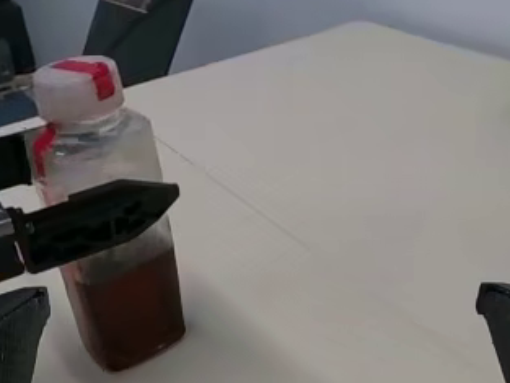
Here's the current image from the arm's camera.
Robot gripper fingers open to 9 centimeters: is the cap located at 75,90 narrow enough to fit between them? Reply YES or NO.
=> YES
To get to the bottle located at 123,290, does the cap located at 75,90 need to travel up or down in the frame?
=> down
